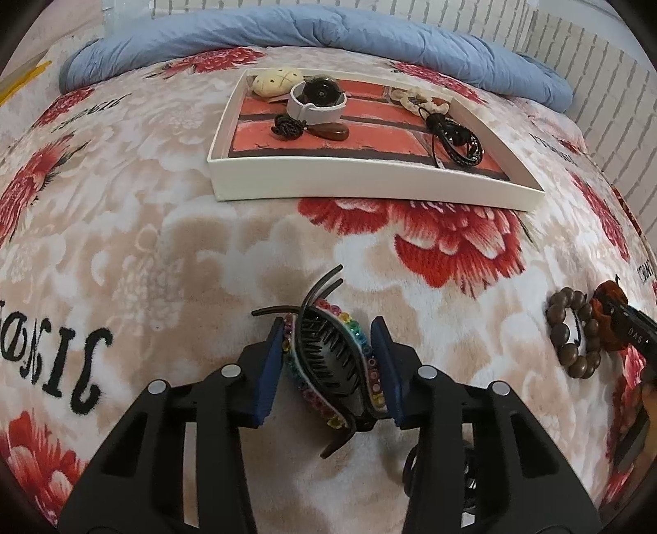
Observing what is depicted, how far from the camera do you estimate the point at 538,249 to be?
19.7 centimetres

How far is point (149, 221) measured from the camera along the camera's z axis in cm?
14.4

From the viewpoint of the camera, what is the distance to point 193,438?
8.6 cm

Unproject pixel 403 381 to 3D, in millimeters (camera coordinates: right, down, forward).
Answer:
(24, 38, 72)

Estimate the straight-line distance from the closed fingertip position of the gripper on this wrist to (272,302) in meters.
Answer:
0.032

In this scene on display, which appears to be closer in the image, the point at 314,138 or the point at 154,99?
the point at 314,138

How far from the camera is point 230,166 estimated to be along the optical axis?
13.6 cm

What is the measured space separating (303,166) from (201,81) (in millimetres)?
352

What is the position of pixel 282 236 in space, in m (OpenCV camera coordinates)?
(-0.028, -0.015, 0.155)

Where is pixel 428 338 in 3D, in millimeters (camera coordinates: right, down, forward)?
(56, 43, 131)

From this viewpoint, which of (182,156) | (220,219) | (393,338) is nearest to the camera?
(393,338)

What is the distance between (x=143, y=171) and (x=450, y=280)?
0.853 feet

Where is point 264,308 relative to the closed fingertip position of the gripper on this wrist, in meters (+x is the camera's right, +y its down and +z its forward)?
(-0.033, -0.010, -0.004)

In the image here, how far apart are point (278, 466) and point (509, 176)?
14.35 inches

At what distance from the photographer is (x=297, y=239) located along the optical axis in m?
0.155

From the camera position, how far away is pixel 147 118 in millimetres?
226

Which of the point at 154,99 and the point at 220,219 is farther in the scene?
the point at 154,99

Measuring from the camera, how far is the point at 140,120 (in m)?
0.224

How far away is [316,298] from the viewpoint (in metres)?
0.133

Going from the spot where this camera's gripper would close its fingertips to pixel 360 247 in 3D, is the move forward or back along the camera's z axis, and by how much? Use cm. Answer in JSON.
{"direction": "forward", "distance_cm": 2.9}

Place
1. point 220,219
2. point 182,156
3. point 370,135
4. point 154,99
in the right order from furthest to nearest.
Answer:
point 154,99 → point 370,135 → point 182,156 → point 220,219

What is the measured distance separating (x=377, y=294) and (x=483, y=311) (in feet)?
0.250

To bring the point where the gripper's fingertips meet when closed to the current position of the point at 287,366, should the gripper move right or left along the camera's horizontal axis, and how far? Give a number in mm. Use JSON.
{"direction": "left", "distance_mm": 19}

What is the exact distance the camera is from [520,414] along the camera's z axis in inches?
1.86

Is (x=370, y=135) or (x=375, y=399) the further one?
(x=370, y=135)

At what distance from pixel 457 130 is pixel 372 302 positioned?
26.0 cm

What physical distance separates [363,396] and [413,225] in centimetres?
12.7
